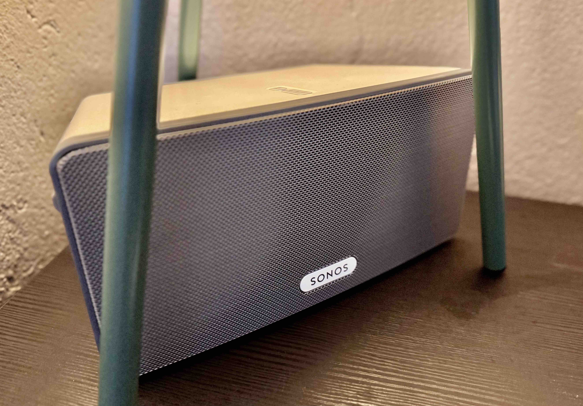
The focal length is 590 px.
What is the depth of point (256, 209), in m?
0.33
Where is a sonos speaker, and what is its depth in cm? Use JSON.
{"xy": [274, 193], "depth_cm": 33.7}
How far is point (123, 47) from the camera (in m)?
0.26
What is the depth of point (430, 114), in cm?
40.0
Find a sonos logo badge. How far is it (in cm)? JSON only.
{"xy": [327, 274], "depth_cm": 38.1}
